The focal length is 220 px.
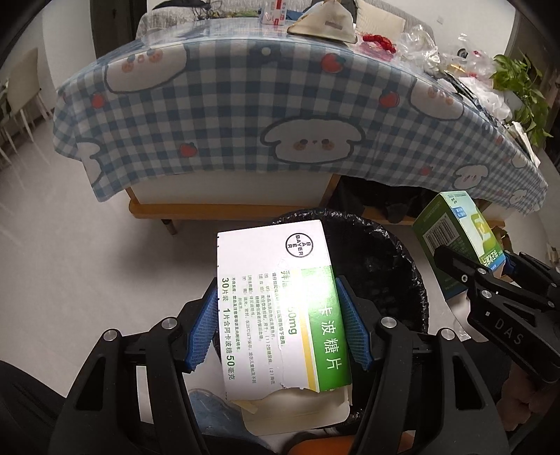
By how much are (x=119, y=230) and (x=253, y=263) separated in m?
0.62

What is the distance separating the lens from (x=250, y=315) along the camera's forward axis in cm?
9.6

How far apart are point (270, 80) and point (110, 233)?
63.2 cm

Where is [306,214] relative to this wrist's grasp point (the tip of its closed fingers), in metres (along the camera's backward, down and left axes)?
(-0.159, -0.056, -0.038)

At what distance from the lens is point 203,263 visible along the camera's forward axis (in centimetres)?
51.2

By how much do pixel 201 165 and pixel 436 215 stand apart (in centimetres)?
27.5

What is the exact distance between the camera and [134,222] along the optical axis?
54.3 cm

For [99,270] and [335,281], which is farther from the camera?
[99,270]

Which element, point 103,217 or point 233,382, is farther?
point 103,217

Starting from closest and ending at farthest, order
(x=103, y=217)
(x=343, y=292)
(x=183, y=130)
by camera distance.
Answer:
1. (x=343, y=292)
2. (x=183, y=130)
3. (x=103, y=217)

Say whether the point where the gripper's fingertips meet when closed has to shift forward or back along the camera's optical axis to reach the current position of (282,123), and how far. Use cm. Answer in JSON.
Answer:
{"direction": "forward", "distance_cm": 9.5}

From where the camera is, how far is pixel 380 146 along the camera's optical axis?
25.3 cm

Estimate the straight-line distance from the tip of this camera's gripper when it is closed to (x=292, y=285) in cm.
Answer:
2.8

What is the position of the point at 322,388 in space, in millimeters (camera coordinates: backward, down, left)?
(-75, 70, -19)

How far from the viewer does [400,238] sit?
23.77 inches

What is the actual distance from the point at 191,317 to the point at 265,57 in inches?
8.41

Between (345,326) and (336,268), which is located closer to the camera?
(345,326)

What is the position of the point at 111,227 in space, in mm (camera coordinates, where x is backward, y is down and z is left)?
(-524, -6, 521)

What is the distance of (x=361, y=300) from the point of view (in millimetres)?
88

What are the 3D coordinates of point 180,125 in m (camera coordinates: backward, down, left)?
(-0.211, -0.121, 0.114)

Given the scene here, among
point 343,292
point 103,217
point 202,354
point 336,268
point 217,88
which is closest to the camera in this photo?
point 202,354

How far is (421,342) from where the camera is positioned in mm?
63

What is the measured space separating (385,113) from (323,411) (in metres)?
0.28

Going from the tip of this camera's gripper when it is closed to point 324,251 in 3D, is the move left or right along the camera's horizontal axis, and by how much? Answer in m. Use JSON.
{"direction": "right", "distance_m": 0.025}

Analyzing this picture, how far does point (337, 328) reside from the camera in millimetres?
91

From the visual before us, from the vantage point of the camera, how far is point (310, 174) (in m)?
0.35

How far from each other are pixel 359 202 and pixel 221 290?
376 mm
